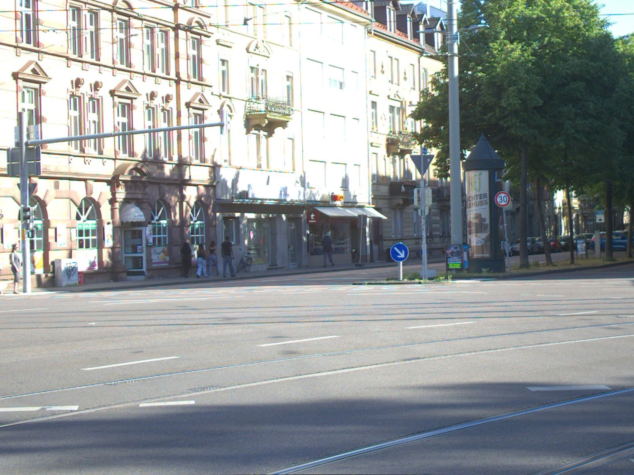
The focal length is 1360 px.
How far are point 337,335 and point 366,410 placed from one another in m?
7.54

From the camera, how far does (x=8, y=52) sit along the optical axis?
49.2 m

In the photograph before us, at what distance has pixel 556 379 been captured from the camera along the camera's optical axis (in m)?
12.7

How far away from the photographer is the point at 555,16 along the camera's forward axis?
5521 cm

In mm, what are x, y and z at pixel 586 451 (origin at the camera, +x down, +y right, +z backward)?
(1392, 1758, -8863)

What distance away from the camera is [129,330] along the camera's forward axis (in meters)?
20.7

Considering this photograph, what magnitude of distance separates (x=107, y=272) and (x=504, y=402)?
4557cm

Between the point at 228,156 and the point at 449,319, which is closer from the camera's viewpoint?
the point at 449,319

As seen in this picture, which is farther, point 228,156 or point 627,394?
point 228,156

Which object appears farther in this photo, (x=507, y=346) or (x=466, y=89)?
(x=466, y=89)

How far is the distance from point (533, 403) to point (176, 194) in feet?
166

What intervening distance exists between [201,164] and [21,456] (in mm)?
54494

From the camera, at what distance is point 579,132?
5594cm

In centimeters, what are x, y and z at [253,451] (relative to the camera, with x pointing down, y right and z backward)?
(143, -43, -916)

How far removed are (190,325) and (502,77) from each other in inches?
1398

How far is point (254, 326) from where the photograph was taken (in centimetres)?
2095

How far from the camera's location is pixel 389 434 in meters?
9.72

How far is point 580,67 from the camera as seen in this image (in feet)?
181

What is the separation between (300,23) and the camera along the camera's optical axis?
74737mm

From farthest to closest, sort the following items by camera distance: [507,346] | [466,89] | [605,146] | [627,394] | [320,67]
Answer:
[320,67] → [605,146] → [466,89] → [507,346] → [627,394]

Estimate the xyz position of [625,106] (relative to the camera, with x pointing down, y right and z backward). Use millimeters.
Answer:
(-5408, 12782, -56240)

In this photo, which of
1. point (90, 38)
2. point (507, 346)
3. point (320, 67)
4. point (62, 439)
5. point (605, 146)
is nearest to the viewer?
point (62, 439)

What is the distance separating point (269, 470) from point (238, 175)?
192 ft
